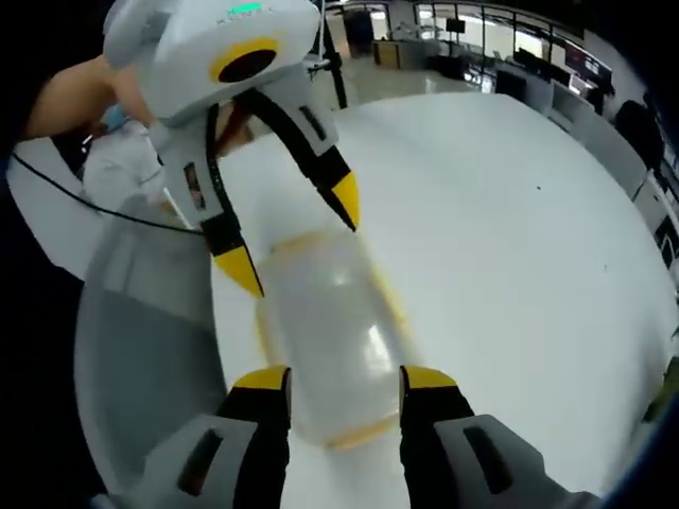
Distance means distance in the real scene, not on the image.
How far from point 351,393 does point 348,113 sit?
0.623m

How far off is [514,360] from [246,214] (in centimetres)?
44.4

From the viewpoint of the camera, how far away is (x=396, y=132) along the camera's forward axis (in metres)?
0.431

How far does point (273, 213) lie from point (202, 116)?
268mm

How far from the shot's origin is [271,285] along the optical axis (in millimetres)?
279

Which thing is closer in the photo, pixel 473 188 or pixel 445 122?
pixel 473 188

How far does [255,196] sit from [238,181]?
0.090 m

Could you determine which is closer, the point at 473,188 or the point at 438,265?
the point at 438,265

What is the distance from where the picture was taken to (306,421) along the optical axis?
0.190 m

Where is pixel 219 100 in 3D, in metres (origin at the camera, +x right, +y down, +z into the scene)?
(-0.064, -0.083, 0.080)

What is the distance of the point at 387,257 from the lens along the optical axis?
27.4 cm

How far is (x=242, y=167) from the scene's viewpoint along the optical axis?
453 millimetres

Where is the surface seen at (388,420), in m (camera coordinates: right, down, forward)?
(0.045, 0.158, 0.180)

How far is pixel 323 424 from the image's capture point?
0.611 ft

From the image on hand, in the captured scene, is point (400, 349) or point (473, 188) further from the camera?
point (473, 188)

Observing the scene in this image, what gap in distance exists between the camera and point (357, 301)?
0.824 ft

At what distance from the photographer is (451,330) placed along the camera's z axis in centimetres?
21.5
